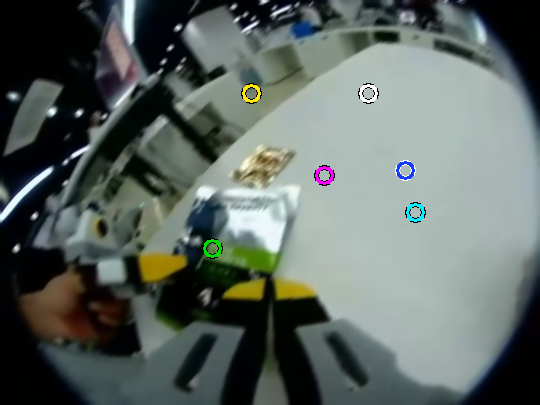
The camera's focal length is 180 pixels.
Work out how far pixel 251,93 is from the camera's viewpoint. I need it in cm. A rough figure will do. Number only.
305
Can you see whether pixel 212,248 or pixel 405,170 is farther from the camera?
pixel 212,248
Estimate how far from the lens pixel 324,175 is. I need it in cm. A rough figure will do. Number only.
16
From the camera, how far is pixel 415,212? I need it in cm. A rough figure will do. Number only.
10
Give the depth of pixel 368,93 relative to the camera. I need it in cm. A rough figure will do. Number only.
21
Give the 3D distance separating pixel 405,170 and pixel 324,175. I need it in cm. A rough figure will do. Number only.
8
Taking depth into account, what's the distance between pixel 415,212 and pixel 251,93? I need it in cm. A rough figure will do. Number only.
369
